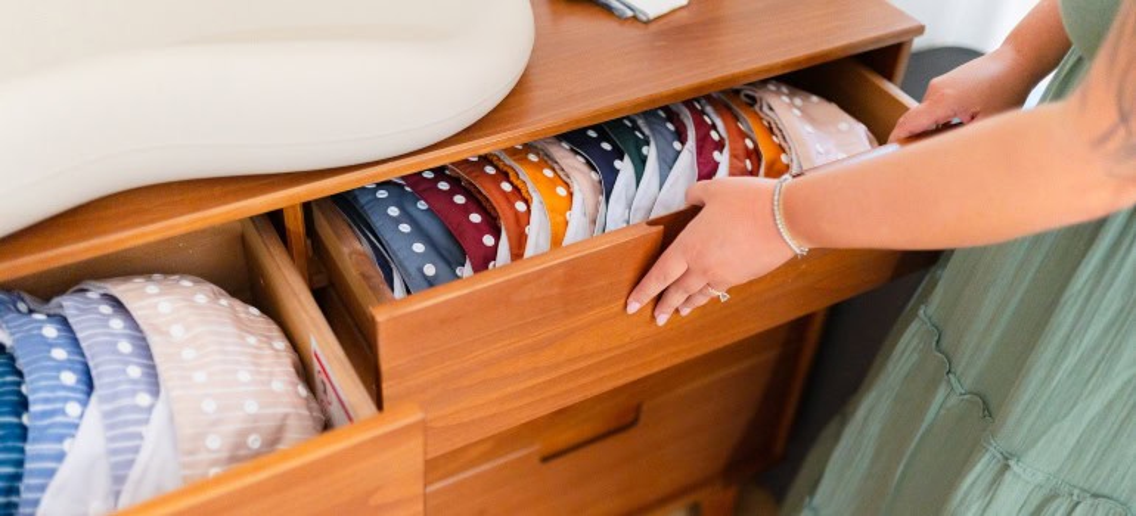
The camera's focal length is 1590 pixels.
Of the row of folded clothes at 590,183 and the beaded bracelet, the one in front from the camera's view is the beaded bracelet.
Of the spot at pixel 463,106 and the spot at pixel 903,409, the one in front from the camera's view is the spot at pixel 463,106.
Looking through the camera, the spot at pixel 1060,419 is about 1.26 metres away.
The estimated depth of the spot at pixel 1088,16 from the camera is 1.18 metres.
